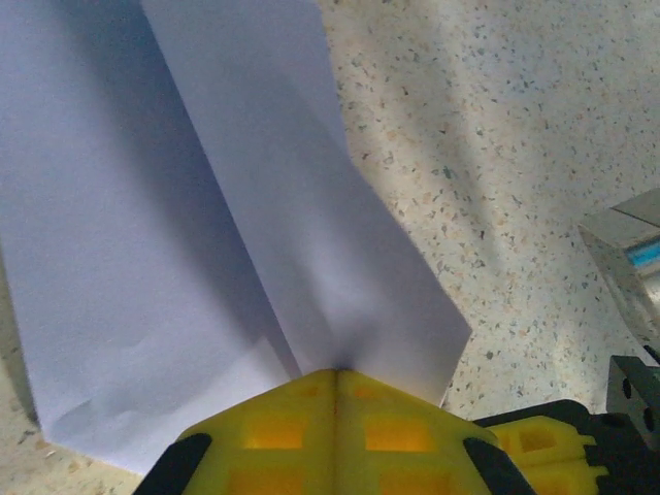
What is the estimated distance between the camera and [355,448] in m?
0.061

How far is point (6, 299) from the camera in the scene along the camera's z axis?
0.299ft

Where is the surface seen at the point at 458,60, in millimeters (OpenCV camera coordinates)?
(52, -75, 161)

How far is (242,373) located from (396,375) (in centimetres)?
4.2

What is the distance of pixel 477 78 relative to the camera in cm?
16.6

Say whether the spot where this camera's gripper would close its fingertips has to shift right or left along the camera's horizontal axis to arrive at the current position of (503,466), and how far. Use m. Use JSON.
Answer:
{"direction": "right", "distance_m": 0.023}

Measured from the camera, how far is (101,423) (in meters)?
0.097

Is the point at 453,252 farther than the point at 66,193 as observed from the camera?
Yes

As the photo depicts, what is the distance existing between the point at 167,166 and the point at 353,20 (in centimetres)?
8.4

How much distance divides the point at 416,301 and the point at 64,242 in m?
0.088

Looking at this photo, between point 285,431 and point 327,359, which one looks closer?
point 285,431

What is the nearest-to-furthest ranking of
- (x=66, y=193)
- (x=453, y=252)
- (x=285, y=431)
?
(x=285, y=431) → (x=66, y=193) → (x=453, y=252)

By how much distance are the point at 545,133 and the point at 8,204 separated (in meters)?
0.201

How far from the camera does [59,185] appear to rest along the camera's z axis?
94 millimetres

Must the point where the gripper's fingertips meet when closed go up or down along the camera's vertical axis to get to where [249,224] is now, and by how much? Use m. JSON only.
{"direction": "up", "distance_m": 0.040}

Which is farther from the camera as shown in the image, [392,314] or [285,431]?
[392,314]

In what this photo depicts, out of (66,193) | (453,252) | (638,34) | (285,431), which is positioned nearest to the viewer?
(285,431)

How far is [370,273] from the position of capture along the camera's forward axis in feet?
0.325

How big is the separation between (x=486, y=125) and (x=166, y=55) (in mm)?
125

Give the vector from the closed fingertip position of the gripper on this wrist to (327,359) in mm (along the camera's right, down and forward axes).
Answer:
(-2, -8, 2)

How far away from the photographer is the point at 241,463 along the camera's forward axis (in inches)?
2.30

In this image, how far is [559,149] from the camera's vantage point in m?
0.188

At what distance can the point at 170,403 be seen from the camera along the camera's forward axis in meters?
0.103

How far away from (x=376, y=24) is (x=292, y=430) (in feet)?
0.447

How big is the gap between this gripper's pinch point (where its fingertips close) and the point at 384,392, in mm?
18

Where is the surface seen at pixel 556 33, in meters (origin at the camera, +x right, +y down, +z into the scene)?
(0.110, -0.104, 0.193)

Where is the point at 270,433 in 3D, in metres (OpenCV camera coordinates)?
(-0.011, 0.034, 0.073)
